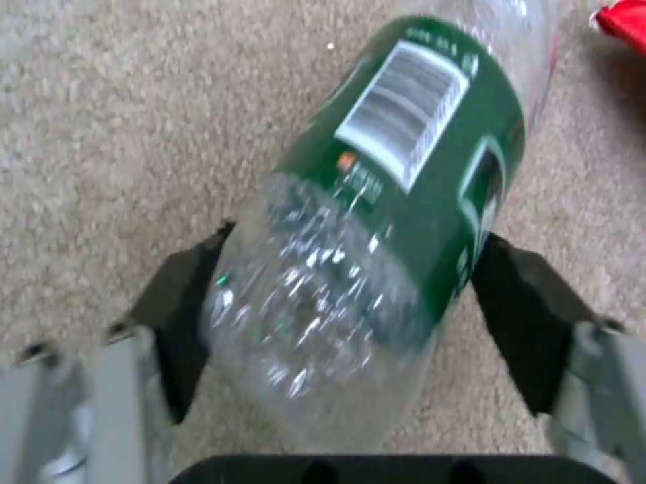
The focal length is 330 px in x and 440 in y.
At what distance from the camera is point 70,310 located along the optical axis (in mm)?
106

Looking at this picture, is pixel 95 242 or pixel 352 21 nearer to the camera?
pixel 95 242

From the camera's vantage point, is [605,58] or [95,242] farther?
[605,58]

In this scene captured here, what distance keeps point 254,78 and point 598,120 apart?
17.8cm

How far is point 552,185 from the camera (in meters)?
0.162

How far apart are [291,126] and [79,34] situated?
3.03 inches

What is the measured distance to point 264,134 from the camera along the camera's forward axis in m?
0.128

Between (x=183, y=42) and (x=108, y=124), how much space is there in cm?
3.5

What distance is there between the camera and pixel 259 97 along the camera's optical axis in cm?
12.8

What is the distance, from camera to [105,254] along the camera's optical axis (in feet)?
0.361

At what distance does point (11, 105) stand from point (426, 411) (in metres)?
0.171

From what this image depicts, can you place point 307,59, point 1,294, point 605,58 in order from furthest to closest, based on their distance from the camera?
point 605,58 → point 307,59 → point 1,294

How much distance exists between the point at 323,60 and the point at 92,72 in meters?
0.085

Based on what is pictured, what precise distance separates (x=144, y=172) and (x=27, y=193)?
0.114 feet

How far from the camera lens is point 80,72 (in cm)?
11.3

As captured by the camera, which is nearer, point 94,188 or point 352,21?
point 94,188

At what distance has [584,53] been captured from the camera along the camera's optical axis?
174mm

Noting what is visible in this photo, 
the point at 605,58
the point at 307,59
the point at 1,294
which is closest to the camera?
the point at 1,294

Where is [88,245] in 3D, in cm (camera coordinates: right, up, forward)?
(-7.9, -0.1, 10.9)

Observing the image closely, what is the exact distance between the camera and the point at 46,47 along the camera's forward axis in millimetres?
111

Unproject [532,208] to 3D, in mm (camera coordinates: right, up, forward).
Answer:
(101, 12, 158)

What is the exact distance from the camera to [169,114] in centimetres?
11.9

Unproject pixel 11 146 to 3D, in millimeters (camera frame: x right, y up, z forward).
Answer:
(-102, 23, 106)
